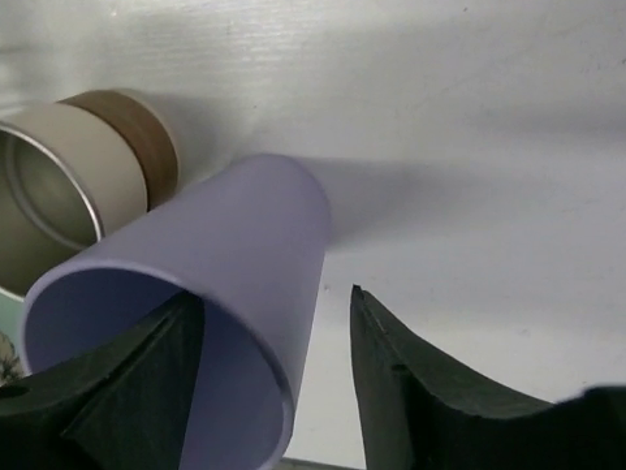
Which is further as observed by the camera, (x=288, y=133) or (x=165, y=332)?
(x=288, y=133)

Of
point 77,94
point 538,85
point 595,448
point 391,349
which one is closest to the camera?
point 595,448

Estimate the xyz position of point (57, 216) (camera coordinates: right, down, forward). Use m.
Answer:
(-0.120, -0.009, 0.235)

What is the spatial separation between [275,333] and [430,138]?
0.128 metres

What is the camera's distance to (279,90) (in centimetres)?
22.8

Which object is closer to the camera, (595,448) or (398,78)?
(595,448)

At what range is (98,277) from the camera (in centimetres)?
16.9

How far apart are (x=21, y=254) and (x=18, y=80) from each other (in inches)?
3.84

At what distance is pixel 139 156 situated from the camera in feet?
0.697

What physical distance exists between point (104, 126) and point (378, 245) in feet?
0.442

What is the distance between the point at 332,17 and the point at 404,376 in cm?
16.9

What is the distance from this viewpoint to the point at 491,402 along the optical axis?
0.233 feet

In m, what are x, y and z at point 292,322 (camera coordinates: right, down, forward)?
(-0.006, 0.025, 0.146)

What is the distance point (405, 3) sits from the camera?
0.202 meters

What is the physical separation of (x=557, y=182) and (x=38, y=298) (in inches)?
7.95

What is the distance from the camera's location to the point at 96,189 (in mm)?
183

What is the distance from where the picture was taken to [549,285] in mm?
242

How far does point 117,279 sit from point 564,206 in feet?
0.610

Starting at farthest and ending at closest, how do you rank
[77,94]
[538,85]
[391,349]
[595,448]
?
1. [77,94]
2. [538,85]
3. [391,349]
4. [595,448]

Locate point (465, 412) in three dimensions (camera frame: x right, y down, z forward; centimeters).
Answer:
(1.8, 2.1, 6.2)

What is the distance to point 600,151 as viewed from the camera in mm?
211

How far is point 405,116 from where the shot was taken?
0.728 feet
